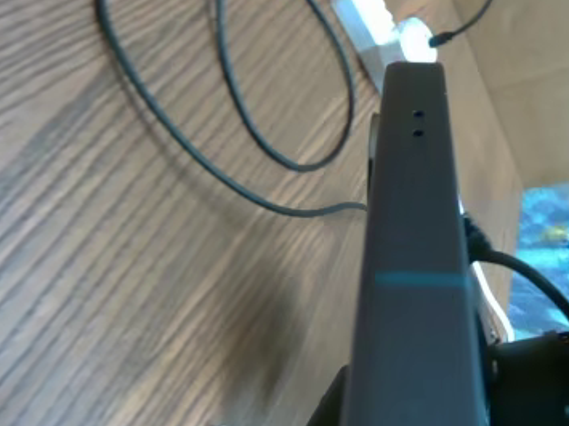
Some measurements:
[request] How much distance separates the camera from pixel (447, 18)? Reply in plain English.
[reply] Approximately 732 millimeters.
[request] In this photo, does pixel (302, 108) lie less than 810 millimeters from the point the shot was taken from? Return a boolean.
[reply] true
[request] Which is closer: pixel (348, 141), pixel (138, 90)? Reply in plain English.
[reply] That would be pixel (138, 90).
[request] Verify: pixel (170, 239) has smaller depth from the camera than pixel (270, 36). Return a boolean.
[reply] true
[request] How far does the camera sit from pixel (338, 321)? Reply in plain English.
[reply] Around 392 millimeters.
